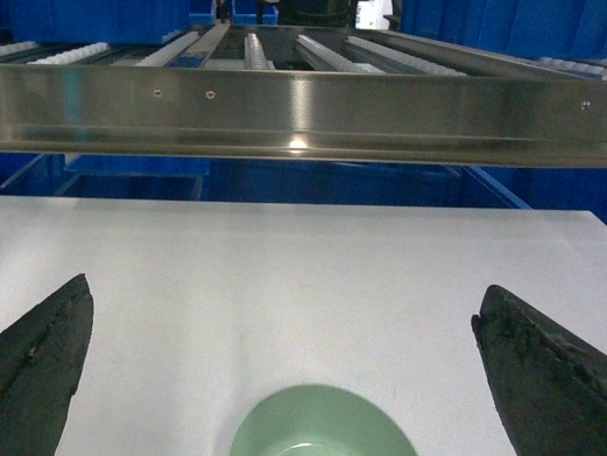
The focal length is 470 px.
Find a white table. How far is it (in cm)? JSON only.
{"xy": [234, 285], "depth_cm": 48.4}
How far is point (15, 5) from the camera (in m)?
0.954
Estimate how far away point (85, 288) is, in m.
0.098
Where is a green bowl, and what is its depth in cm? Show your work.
Pixel: (324, 428)
Edge pixels: (241, 422), (394, 422)
Span in pixels = 394 - 241 = 153 px
Physical span ≈ 10.7 cm
Distance = focal length · physical span / span in pixels = 470 · 10.7 / 153 = 32.9 cm
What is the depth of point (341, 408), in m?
0.339
